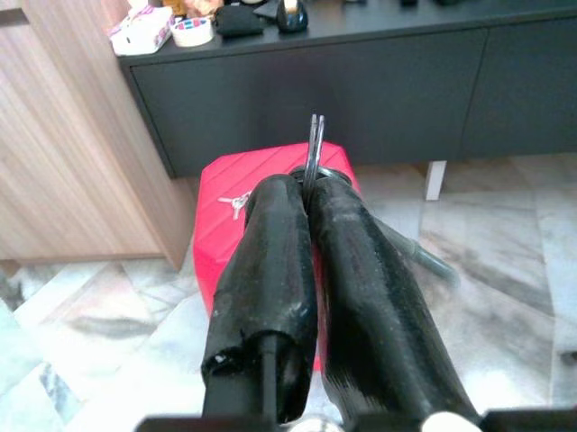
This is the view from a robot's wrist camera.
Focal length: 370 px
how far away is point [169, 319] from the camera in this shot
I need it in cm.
The depth is 90.6cm.
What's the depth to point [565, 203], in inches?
Approximately 39.4in.
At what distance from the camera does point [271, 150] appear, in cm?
64.6cm or so.
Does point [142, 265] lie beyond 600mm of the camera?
Yes
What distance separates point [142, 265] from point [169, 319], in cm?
Looks like 21.9cm.
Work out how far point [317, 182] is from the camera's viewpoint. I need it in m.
Approximately 0.088m.
